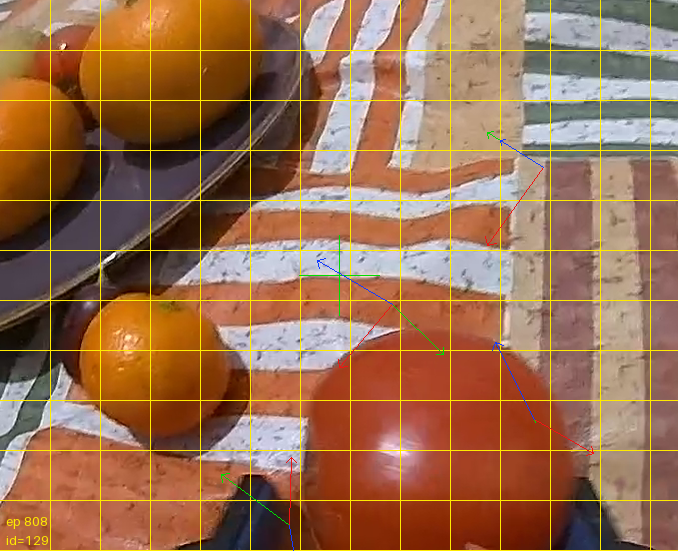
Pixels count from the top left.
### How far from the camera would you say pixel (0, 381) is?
Looks like 17.2 cm.

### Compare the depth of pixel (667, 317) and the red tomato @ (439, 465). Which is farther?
That would be pixel (667, 317).

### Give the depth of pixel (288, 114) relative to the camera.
Roughly 20.7 cm.

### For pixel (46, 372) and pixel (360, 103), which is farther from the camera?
Looks like pixel (360, 103).

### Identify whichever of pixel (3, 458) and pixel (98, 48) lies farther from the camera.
It would be pixel (98, 48).

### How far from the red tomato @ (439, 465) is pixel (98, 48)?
Close to 18.1 cm.

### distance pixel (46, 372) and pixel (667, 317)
Around 16.9 cm.

